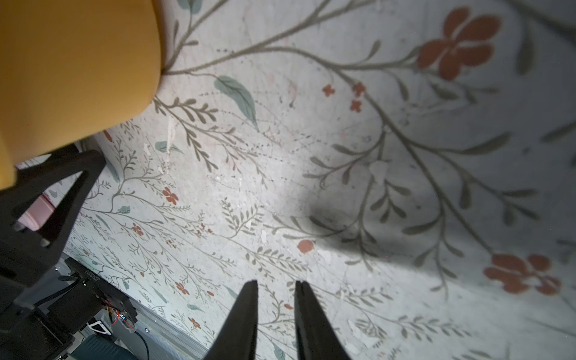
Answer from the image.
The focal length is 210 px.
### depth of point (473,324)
Looks like 3.7 inches.

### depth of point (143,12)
Looks like 3.0 inches.

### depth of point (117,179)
Looks like 6.6 inches.

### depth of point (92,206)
Looks like 8.7 inches.

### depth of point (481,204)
Looks like 2.8 inches.

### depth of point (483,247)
Looks like 3.0 inches.

